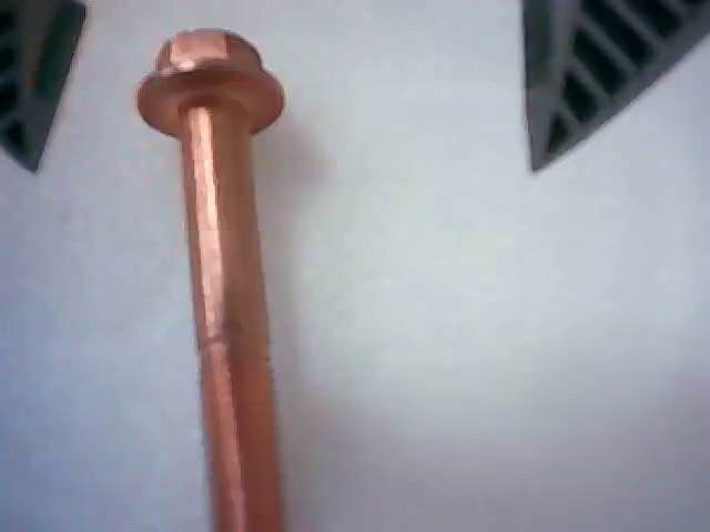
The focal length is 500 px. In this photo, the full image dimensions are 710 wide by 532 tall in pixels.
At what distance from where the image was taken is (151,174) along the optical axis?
0.475ft

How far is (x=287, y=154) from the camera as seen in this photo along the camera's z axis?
0.464ft

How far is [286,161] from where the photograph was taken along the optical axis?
0.467 ft

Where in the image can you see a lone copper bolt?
(227, 321)
